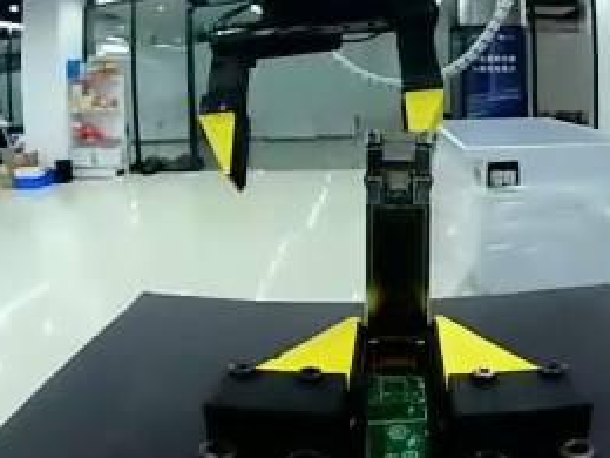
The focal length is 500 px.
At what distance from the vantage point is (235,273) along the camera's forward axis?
2.870 m

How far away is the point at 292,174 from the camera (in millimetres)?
5411

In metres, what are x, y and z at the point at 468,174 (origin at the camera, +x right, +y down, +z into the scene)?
(0.791, -0.255, 2.306)

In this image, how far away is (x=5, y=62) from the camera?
5.734 m

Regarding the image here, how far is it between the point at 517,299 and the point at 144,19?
6071 millimetres

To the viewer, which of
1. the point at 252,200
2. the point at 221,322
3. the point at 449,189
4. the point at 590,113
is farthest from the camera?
the point at 590,113

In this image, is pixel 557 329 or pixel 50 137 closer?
pixel 557 329

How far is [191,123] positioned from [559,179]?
445.0 centimetres

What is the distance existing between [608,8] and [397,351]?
578.4 cm

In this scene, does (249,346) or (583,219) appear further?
(583,219)

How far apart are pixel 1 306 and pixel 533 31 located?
558.6 centimetres

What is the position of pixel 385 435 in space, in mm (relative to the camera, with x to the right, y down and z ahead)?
(31, 91, 201)

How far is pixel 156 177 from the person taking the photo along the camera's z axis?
569.2 cm

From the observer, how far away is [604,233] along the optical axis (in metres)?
2.148

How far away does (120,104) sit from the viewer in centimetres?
563.3

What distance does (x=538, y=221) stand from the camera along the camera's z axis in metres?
2.162

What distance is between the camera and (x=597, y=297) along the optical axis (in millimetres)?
588

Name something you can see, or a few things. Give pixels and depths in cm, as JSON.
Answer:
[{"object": "module", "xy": [400, 236], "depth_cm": 11.3}]
